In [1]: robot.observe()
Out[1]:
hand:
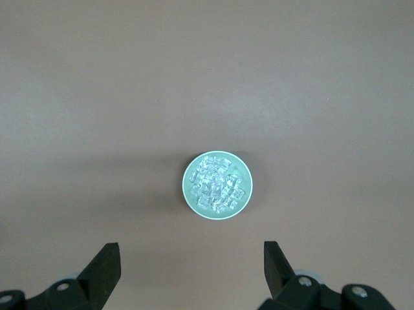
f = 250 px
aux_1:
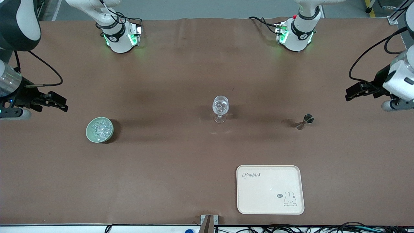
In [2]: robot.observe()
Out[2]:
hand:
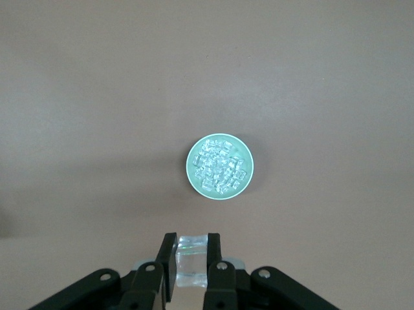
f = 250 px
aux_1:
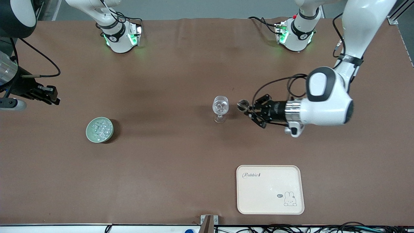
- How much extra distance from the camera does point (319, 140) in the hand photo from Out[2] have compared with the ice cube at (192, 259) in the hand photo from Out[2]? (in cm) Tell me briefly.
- Looks like 40 cm.
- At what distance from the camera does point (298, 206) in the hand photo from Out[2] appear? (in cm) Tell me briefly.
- Maybe 56 cm.
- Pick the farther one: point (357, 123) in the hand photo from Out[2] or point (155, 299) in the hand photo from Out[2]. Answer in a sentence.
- Point (357, 123) in the hand photo from Out[2] is the farther one.
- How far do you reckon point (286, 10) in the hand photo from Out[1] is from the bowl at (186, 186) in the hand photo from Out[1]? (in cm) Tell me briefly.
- Approximately 41 cm.
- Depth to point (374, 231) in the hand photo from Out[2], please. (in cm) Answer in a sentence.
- It's roughly 56 cm from the lens.
